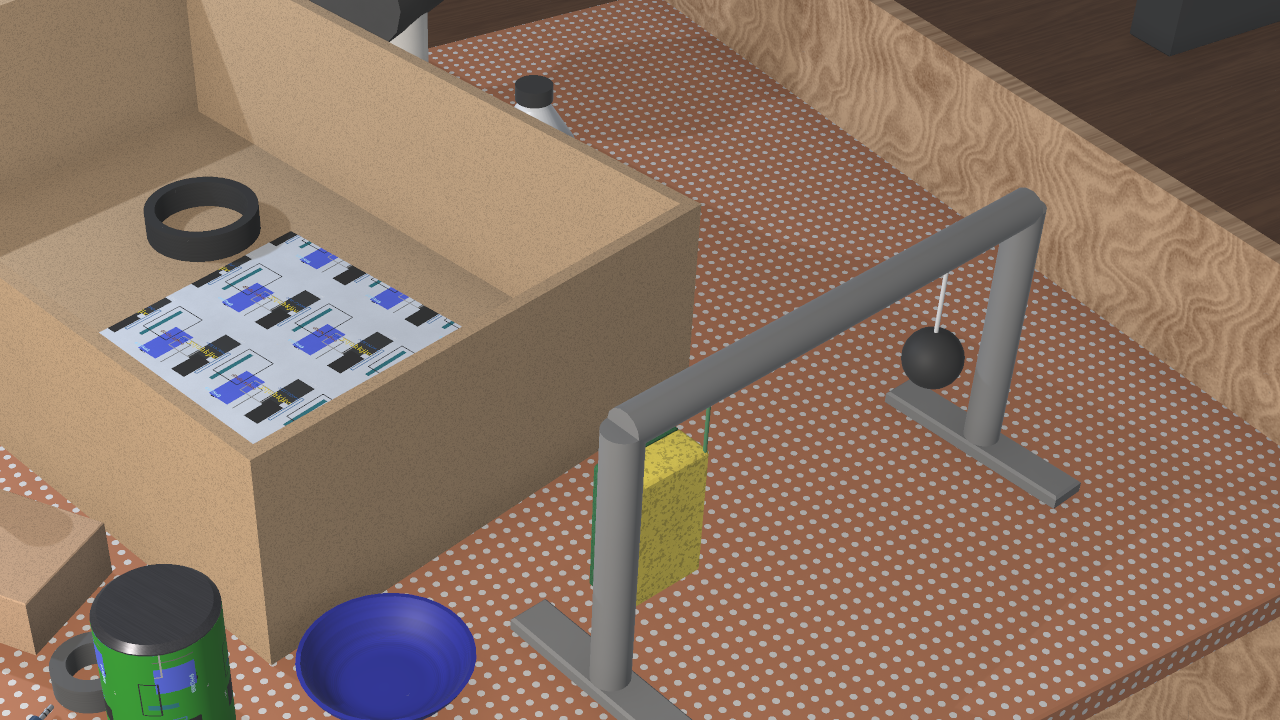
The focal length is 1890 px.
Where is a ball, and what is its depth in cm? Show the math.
Position in the image: (932, 358)
Opposite edges: (911, 380), (954, 336)
Apparent size = sqrt((954 - 911)^2 + (380 - 336)^2) = 62 px
True size: about 4.1 cm
Depth = focal length * true size / apparent size = 1890 * 4.1 / 62 = 125.0 cm
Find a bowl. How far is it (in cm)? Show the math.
Position in the image: (385, 658)
Opposite edges: (296, 656), (475, 656)
Apparent size = 475 - 296 = 179 px
True size: about 11.1 cm
Depth = focal length * true size / apparent size = 1890 * 11.1 / 179 = 117.2 cm
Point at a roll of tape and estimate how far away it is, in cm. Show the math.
Position in the image: (202, 240)
Opposite edges: (145, 219), (259, 219)
Apparent size = 259 - 145 = 114 px
True size: about 9.2 cm
Depth = focal length * true size / apparent size = 1890 * 9.2 / 114 = 152.5 cm
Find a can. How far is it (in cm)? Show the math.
Position in the image: (162, 646)
Opposite edges: (96, 654), (225, 638)
Apparent size = sqrt((225 - 96)^2 + (654 - 638)^2) = 130 px
True size: about 7.2 cm
Depth = focal length * true size / apparent size = 1890 * 7.2 / 130 = 104.7 cm
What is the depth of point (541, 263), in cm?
147.9
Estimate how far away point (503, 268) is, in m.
1.517
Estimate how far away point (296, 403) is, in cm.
140.5
